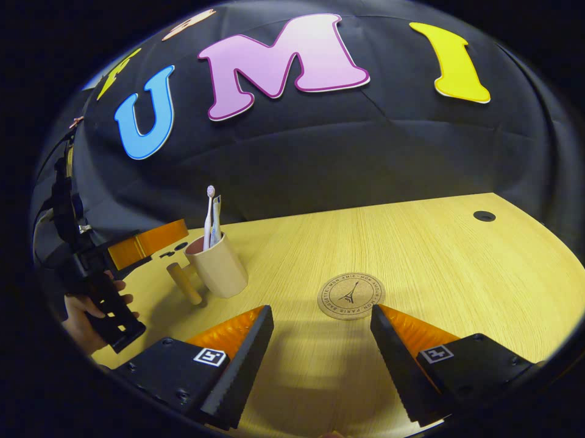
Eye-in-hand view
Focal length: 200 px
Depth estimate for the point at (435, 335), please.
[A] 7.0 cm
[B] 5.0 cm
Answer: A
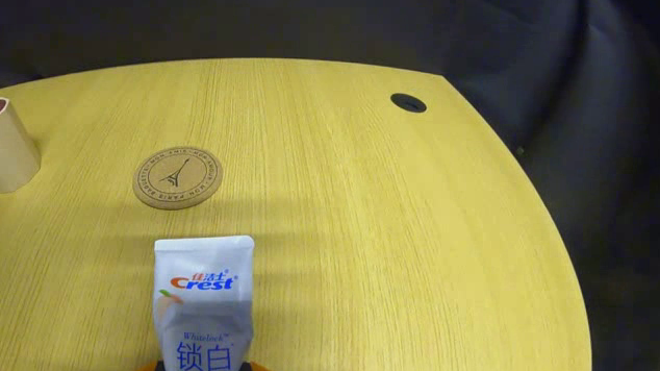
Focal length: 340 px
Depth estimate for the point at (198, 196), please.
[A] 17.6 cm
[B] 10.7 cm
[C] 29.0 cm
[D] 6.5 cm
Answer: C
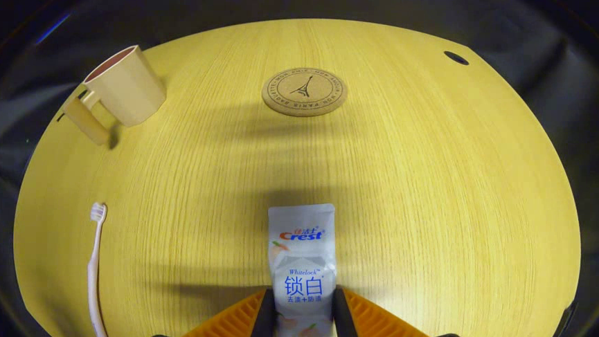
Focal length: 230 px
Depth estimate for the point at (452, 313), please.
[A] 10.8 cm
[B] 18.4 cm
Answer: A
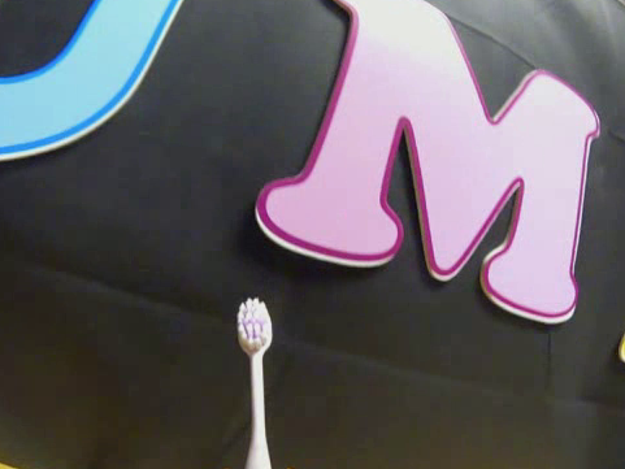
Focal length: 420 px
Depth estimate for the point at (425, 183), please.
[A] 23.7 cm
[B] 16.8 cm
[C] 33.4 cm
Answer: C
